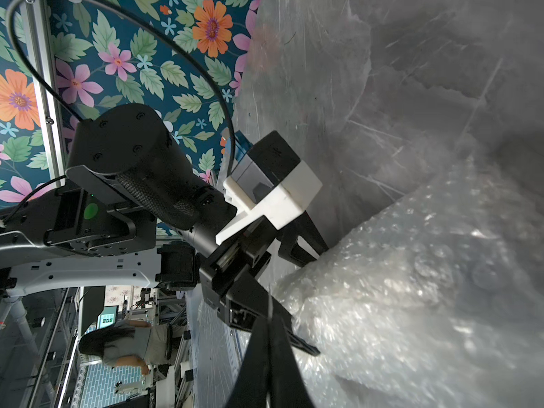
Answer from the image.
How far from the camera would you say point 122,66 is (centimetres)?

51.4 cm

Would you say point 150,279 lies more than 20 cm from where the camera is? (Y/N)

Y

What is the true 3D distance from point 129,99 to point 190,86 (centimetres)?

15.7 cm

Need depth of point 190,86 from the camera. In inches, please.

23.1 in

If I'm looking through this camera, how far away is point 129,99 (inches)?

21.9 in

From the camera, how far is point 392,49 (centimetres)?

19.2 cm

